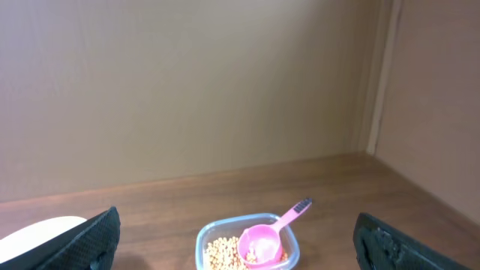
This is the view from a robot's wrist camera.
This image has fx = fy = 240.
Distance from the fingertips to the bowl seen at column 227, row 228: 0.37 meters.
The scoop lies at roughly 0.43 meters from the camera.
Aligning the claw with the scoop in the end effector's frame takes 0.04 meters to the right and 0.28 meters down.
